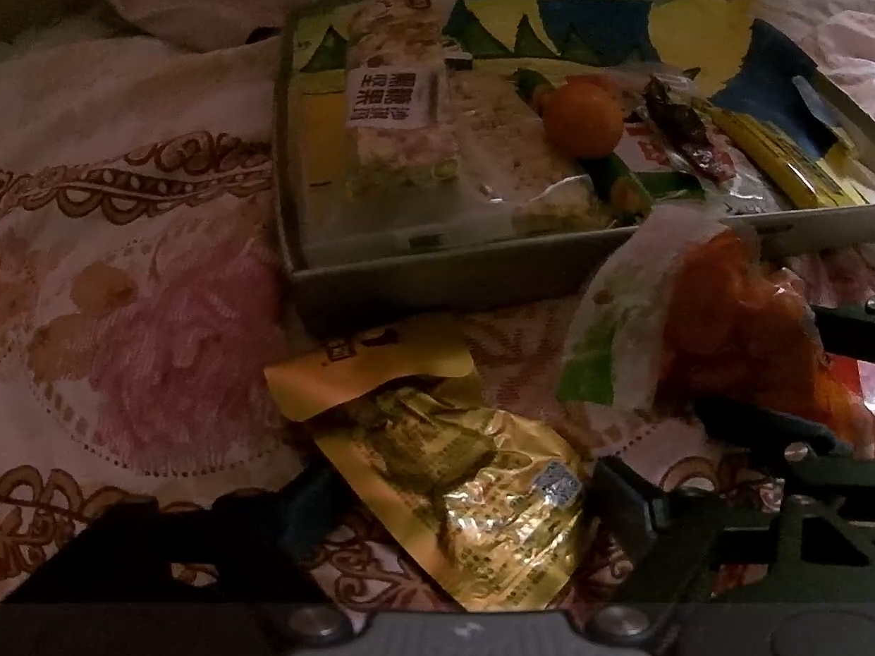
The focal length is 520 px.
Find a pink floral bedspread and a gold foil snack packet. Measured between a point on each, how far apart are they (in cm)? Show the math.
Pink floral bedspread: at (94, 319), depth ≈ 16.6 cm
Gold foil snack packet: at (481, 491), depth ≈ 14.0 cm
Gap across the image ≈ 15.8 cm
Depth gap = 16.6 - 14.0 = 2.6 cm
Total distance = √(gap across the image² + depth gap²) = √(15.8² + 2.6²) = 16.0 cm
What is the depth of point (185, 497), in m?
0.136
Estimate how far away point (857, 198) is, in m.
0.249
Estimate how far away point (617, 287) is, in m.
0.164
